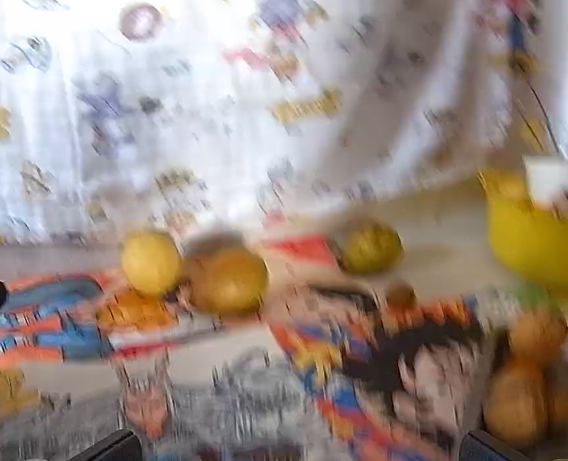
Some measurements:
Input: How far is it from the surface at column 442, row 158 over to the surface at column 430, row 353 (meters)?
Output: Roughly 0.26 meters.
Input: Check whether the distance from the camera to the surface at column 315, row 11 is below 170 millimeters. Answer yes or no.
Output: no
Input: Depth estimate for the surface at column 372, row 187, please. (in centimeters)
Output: It's about 54 centimeters away.
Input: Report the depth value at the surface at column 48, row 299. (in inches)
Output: It's roughly 16 inches from the lens.
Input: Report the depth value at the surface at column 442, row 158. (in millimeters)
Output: I'd estimate 551 millimeters.
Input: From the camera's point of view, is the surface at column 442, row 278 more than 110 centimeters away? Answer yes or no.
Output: no
